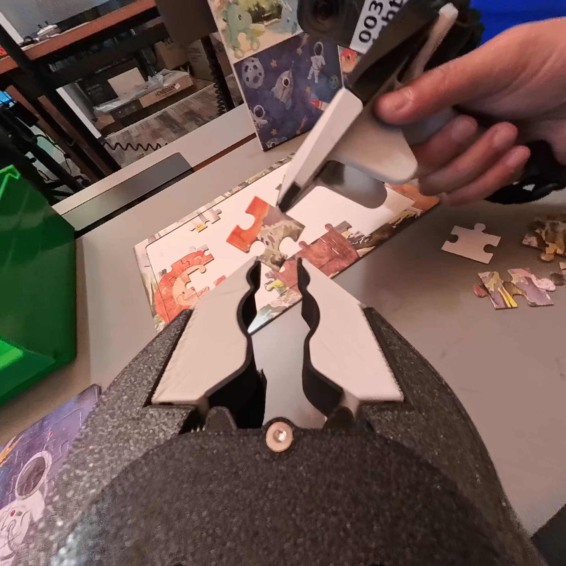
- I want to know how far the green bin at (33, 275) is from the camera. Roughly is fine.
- 24 cm.
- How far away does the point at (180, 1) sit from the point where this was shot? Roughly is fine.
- 29 cm.
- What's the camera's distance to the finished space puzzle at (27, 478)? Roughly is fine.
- 18 cm.
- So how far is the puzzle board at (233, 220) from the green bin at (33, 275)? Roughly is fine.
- 21 cm.
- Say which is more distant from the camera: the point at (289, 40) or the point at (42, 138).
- The point at (42, 138).
